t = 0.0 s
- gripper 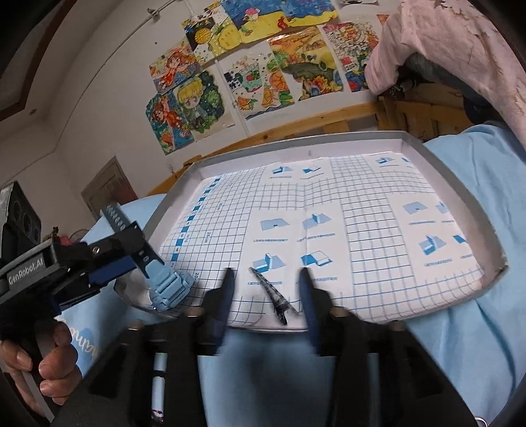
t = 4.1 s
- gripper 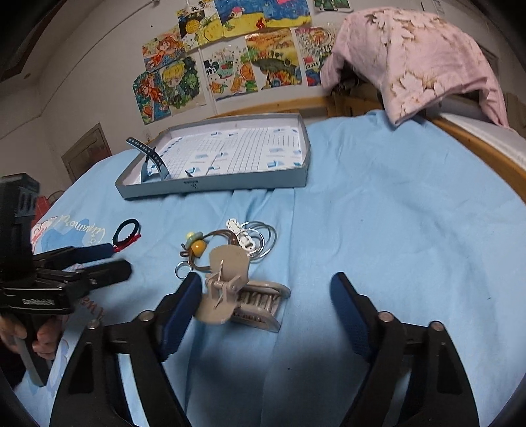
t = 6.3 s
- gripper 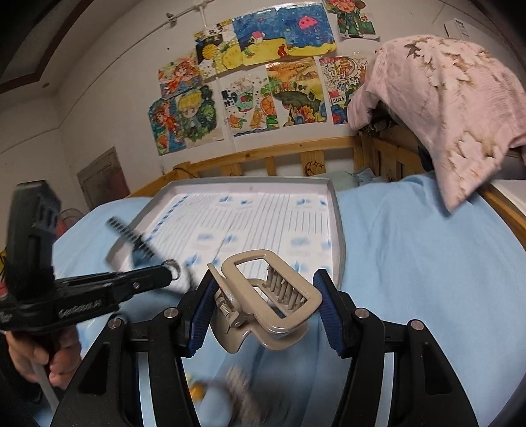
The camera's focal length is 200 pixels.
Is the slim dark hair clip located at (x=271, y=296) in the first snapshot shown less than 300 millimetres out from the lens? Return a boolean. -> True
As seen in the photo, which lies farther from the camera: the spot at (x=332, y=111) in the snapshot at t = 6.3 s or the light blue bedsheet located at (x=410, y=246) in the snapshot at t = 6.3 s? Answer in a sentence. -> Of the pair the spot at (x=332, y=111) in the snapshot at t = 6.3 s and the light blue bedsheet located at (x=410, y=246) in the snapshot at t = 6.3 s, the one farther out is the spot at (x=332, y=111) in the snapshot at t = 6.3 s.
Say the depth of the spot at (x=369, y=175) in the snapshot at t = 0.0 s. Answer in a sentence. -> The spot at (x=369, y=175) in the snapshot at t = 0.0 s is at a depth of 206 millimetres.
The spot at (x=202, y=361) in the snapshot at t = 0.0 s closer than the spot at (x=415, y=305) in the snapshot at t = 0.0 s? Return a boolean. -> False
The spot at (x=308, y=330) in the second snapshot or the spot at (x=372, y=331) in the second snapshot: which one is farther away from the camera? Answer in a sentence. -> Of the spot at (x=308, y=330) in the second snapshot and the spot at (x=372, y=331) in the second snapshot, the more distant from the viewpoint is the spot at (x=308, y=330) in the second snapshot.
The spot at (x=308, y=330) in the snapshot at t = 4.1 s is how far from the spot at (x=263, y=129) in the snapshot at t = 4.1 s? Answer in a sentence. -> A straight line from the spot at (x=263, y=129) in the snapshot at t = 4.1 s to the spot at (x=308, y=330) in the snapshot at t = 4.1 s would be 423 millimetres long.
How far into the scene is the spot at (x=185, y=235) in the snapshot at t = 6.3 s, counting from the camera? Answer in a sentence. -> Relative to the camera, the spot at (x=185, y=235) in the snapshot at t = 6.3 s sits at a depth of 312 millimetres.
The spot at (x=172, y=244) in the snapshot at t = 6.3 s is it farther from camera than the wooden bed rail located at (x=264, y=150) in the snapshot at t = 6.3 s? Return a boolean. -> False
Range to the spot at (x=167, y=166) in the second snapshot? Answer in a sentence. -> Measured from the camera, the spot at (x=167, y=166) in the second snapshot is 354 millimetres away.
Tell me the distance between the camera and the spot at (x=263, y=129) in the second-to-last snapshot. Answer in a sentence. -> Along the camera's viewing axis, the spot at (x=263, y=129) in the second-to-last snapshot is 425 millimetres out.
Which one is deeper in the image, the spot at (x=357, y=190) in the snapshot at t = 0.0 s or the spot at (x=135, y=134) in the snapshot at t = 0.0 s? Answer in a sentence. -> Depth comparison of the spot at (x=135, y=134) in the snapshot at t = 0.0 s and the spot at (x=357, y=190) in the snapshot at t = 0.0 s: the farther is the spot at (x=135, y=134) in the snapshot at t = 0.0 s.
